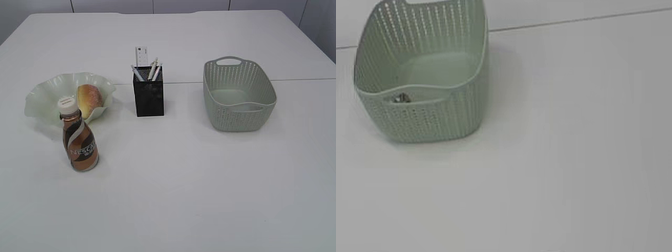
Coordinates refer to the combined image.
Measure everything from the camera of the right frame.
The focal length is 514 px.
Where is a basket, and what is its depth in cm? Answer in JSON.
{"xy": [425, 68], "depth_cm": 71.9}
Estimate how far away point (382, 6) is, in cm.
67.6
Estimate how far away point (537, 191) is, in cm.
55.1
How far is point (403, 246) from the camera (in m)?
0.531
